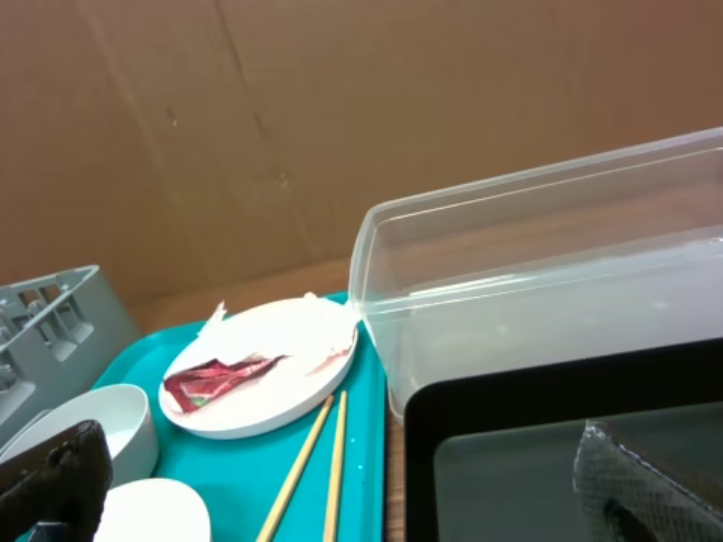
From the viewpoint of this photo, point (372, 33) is 0.514 metres away.
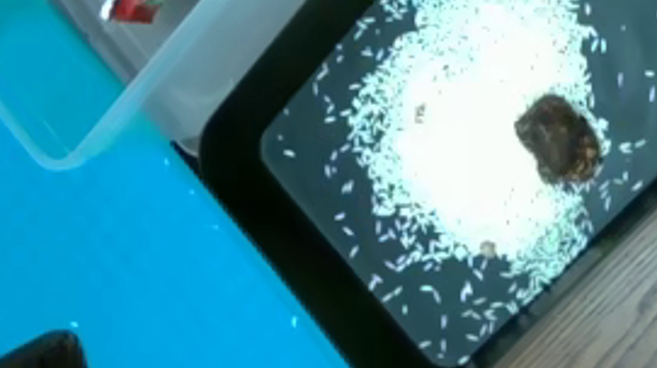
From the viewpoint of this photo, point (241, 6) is 0.358 metres away.
